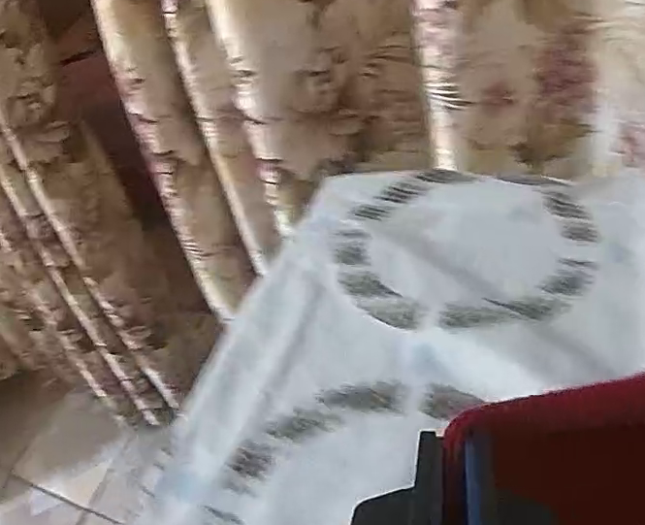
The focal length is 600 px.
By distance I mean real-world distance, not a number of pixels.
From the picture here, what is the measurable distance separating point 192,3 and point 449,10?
0.847 ft

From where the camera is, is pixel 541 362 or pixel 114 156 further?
pixel 114 156

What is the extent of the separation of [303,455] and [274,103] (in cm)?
38.7

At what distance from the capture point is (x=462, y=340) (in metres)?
0.30

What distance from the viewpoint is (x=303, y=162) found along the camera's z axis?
0.62 m

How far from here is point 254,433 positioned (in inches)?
11.89

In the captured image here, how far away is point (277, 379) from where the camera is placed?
0.33 m

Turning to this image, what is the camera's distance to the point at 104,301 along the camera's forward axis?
101.9 centimetres

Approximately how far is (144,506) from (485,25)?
18.36 inches

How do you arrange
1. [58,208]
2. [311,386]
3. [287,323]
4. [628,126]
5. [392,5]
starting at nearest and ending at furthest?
1. [311,386]
2. [287,323]
3. [628,126]
4. [392,5]
5. [58,208]

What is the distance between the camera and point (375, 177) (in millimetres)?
459

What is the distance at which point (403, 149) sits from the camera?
2.242 feet

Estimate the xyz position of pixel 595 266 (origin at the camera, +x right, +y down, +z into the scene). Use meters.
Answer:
(0.160, 0.001, 0.328)

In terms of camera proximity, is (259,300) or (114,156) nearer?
(259,300)

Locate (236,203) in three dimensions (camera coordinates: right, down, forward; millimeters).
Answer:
(-106, -72, 720)

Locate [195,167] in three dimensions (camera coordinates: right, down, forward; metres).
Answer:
(-0.158, -0.116, 0.719)

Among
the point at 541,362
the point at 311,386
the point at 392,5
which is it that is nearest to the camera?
the point at 541,362

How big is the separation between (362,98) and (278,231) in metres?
0.18

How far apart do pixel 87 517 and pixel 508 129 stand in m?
1.14

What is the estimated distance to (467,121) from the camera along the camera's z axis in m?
0.55

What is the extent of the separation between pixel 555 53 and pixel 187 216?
480 millimetres

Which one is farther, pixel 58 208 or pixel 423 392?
pixel 58 208

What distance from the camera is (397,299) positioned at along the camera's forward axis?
343 millimetres
